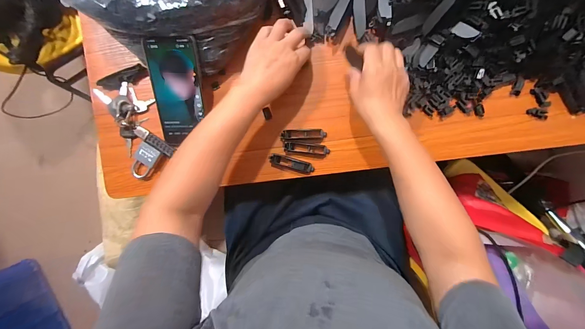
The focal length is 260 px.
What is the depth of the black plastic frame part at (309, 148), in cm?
43.8
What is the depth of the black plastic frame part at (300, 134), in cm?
43.6
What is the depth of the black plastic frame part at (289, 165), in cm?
43.8
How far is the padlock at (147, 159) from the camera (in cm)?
44.4
